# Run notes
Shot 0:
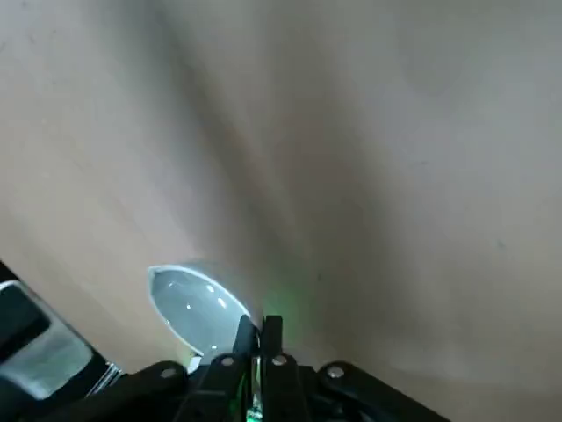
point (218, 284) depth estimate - 150 mm
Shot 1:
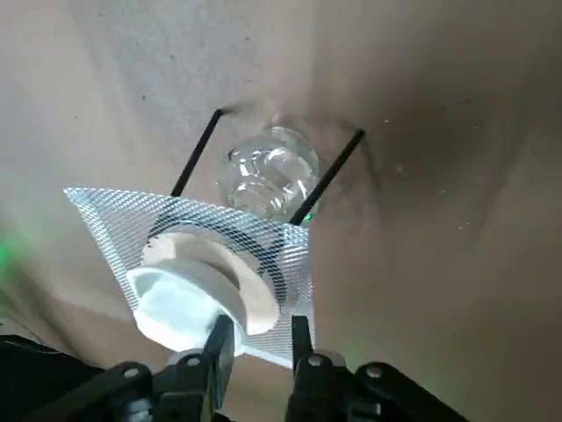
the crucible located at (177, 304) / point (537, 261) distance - 262 mm
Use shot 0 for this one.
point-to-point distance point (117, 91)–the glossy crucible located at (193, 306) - 300 mm
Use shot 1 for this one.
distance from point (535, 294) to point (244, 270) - 257 mm
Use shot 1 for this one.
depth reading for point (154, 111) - 282 mm
